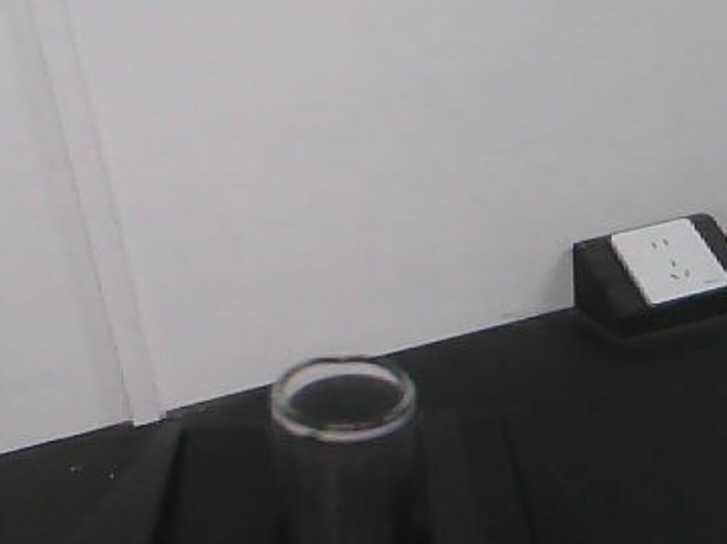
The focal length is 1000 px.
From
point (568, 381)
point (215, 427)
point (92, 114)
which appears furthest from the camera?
point (568, 381)

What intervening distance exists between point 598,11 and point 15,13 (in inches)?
19.95

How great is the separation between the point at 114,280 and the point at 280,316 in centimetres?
15.6

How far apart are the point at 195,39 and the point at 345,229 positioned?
8.57 inches

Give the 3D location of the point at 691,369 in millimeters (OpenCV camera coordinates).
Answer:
(281, 83, 868)

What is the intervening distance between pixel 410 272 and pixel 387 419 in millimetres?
838

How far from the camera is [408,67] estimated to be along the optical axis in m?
0.88

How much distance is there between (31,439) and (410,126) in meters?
0.44

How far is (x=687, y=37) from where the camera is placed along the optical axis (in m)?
0.95

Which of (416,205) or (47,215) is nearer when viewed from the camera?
(47,215)

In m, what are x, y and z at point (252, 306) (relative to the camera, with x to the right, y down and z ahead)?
(-0.101, 0.031, 0.907)

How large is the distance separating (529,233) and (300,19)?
308 mm

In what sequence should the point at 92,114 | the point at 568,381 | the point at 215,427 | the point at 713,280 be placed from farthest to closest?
1. the point at 713,280
2. the point at 568,381
3. the point at 92,114
4. the point at 215,427

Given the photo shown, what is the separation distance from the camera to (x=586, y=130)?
3.110ft

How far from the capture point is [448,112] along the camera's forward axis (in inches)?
35.44

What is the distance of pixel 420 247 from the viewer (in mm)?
938

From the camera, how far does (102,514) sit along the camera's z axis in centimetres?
9.8

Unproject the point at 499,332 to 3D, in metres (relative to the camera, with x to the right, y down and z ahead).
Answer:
(0.132, 0.059, 0.975)

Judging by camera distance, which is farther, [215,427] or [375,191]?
[375,191]

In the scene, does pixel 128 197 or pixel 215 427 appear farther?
pixel 128 197

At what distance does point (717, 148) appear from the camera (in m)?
1.00

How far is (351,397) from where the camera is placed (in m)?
0.11

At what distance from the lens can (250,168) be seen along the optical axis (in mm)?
862
